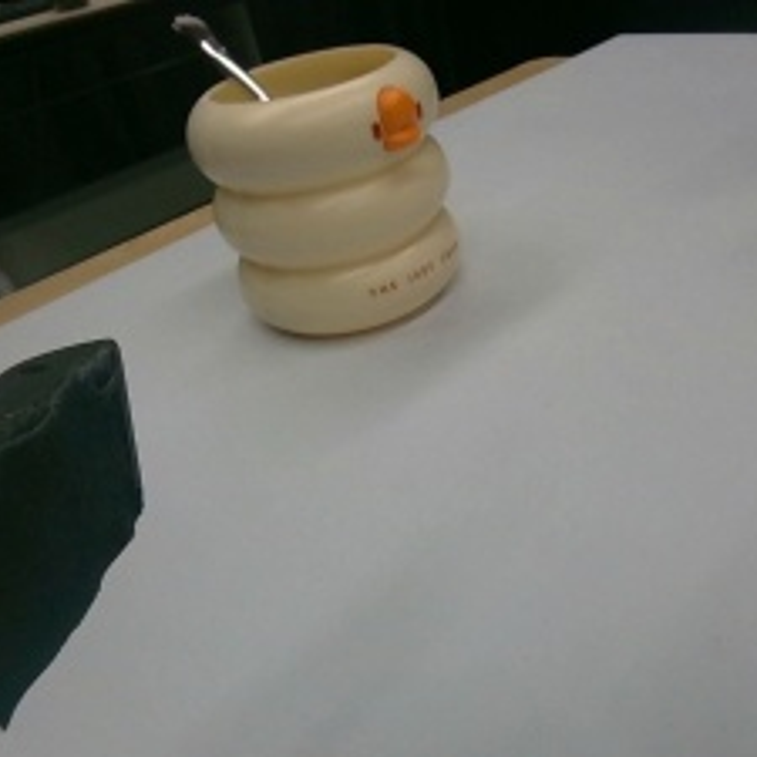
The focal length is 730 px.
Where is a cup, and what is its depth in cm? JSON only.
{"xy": [321, 159], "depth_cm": 26.3}
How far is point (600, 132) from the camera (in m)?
0.476
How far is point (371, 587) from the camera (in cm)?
20.1
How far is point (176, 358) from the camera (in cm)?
33.1
